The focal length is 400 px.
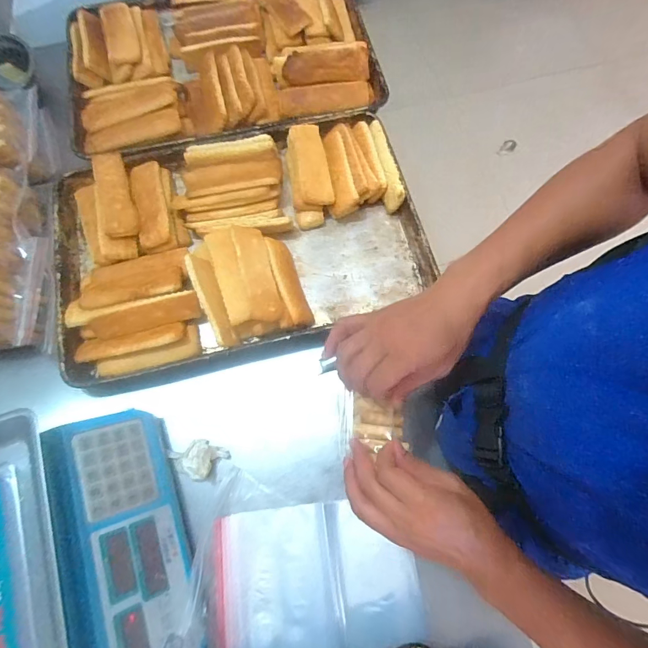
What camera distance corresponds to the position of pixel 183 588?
51.5cm

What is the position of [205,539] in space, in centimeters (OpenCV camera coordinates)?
(-16.4, 30.0, 55.5)

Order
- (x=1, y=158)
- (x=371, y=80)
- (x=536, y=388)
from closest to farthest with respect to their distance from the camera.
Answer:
(x=536, y=388) → (x=1, y=158) → (x=371, y=80)

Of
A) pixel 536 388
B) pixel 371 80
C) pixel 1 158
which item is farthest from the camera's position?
pixel 371 80

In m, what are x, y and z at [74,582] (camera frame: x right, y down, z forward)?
(-0.287, 0.298, 0.460)

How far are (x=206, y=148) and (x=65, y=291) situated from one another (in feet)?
1.141

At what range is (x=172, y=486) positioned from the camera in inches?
22.15

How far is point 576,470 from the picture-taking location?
303 mm

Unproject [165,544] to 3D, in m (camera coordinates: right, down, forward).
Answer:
(-0.210, 0.292, 0.530)

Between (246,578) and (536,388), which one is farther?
(246,578)

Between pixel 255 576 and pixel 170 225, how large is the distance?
572 mm

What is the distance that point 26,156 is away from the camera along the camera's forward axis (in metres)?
0.697

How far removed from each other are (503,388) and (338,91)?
65.2 cm

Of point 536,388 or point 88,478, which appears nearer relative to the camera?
point 536,388

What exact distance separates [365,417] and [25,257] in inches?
22.39

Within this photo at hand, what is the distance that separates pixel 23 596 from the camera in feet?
1.455

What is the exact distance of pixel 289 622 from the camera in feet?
1.747

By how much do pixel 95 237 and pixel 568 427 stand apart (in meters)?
0.728

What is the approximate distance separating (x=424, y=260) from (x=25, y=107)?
0.776m

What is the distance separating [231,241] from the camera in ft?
2.105

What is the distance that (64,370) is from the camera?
597mm

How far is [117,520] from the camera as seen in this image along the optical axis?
51.2 centimetres

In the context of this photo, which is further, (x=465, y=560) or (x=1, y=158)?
(x=1, y=158)
